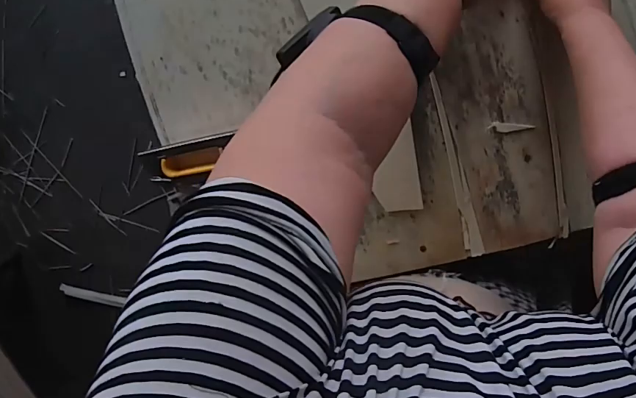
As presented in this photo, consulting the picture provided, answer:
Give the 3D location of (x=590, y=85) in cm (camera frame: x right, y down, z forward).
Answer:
(21.0, -9.3, 30.2)

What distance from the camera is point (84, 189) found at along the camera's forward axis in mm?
1478

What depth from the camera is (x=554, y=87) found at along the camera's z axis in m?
0.452

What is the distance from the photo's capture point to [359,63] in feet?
0.906

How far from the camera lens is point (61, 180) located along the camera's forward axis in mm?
1482

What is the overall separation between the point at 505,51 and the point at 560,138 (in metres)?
0.125

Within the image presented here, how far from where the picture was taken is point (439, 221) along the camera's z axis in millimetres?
536

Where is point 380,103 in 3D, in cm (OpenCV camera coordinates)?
(3.9, -6.1, 28.2)

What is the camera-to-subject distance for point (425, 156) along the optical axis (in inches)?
20.08

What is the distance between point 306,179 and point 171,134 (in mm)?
384

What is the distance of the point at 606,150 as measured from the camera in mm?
276

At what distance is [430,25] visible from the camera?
0.308m

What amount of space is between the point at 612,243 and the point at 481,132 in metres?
0.243

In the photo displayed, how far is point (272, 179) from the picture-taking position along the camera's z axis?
24.1 cm

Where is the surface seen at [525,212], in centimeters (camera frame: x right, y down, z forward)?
(24.8, 1.5, 50.4)
